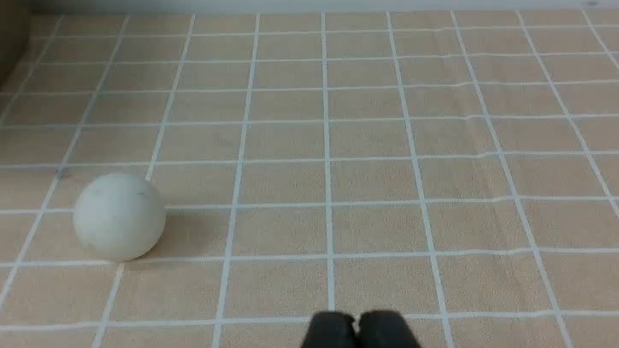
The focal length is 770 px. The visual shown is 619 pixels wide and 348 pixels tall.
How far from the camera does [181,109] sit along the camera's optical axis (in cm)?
47.2

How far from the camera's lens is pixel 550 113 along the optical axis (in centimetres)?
46.0

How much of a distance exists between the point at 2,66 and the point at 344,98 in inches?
8.40

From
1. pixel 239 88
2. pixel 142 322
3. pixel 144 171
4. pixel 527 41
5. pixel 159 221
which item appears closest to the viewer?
pixel 142 322

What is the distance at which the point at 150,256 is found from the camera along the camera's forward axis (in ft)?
1.20

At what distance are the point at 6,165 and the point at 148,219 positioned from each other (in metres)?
0.13

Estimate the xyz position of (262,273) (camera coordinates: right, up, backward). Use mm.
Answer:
(-21, -45, -353)

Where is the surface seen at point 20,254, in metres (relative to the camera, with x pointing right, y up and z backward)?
(-0.135, -0.038, -0.368)

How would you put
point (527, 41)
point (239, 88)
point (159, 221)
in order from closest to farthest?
point (159, 221)
point (239, 88)
point (527, 41)

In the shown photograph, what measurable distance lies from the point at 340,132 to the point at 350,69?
78 mm

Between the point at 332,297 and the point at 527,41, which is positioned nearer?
the point at 332,297

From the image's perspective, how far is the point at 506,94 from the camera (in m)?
0.48

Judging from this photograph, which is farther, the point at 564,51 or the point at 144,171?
the point at 564,51

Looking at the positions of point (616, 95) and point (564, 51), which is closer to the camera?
point (616, 95)

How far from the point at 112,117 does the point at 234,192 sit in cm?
11.0

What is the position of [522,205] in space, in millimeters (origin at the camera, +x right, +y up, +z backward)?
(108, -16, -388)

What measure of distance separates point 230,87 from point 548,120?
0.20 m

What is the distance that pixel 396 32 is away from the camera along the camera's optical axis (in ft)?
1.81

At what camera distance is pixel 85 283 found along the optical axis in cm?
35.1

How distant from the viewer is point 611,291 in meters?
0.34

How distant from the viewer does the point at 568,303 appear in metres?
0.33

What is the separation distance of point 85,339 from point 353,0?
0.35 metres

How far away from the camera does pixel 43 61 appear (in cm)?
52.4
